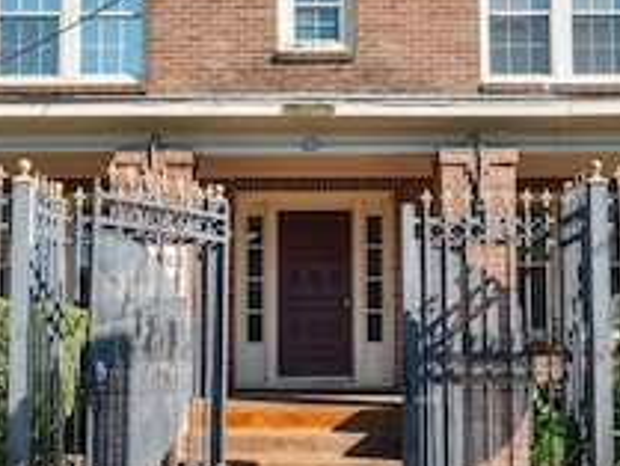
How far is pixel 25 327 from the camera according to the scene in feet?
19.4

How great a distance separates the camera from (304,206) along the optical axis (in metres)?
13.0

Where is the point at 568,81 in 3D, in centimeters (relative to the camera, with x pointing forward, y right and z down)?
(1201, 309, -179)

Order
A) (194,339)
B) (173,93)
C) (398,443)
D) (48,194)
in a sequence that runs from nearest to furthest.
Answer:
(48,194) → (194,339) → (398,443) → (173,93)

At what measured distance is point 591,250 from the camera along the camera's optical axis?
256 inches

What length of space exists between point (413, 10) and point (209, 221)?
5692mm

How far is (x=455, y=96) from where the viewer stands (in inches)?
433

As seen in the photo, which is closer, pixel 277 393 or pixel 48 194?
pixel 48 194

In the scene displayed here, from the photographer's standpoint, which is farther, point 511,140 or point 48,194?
point 511,140

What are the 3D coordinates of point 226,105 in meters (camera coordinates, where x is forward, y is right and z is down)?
(10.27, -0.85, -1.29)

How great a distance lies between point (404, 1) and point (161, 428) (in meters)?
7.02

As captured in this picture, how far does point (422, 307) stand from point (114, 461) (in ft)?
7.93

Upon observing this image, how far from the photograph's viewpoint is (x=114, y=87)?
12072 millimetres

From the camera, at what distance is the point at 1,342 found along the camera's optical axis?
266 inches

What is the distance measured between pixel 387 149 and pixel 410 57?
5.62ft

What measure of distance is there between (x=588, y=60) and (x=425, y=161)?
2639 mm

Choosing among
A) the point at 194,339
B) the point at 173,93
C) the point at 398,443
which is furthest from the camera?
the point at 173,93

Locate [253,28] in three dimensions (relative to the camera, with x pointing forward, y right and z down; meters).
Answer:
(12.05, -0.68, -2.43)

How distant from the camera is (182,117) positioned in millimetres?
10369

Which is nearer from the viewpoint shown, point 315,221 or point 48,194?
point 48,194

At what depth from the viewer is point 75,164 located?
11.7 meters

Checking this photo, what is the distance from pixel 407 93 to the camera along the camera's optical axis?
38.3 feet

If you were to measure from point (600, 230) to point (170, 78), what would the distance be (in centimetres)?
676
